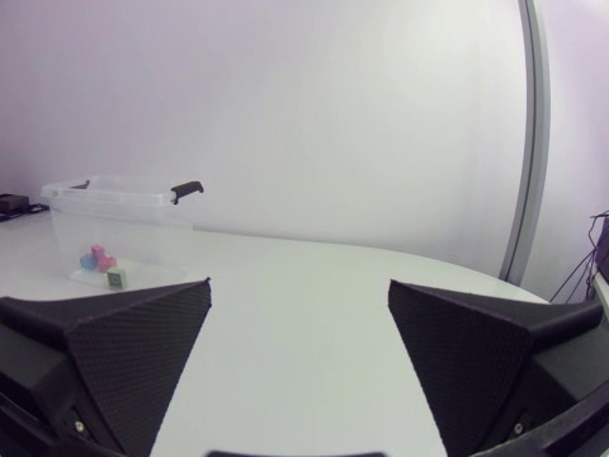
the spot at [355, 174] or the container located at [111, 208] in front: container located at [111, 208]
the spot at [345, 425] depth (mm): 238
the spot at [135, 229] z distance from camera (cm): 37.6
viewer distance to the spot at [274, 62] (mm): 667
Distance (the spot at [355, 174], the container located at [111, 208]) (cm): 59.4
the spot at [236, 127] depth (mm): 724
